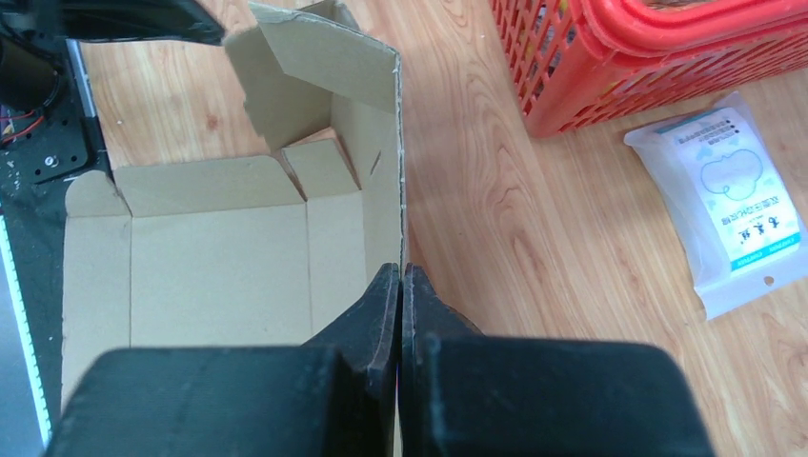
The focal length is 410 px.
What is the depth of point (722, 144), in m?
0.33
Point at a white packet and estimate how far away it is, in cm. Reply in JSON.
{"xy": [702, 152], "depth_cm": 32.6}
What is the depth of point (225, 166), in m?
0.36
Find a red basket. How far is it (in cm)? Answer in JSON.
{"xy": [610, 57], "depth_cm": 15.5}
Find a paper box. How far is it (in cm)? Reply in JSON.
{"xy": [214, 261], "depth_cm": 39.0}
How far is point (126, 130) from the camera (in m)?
0.42
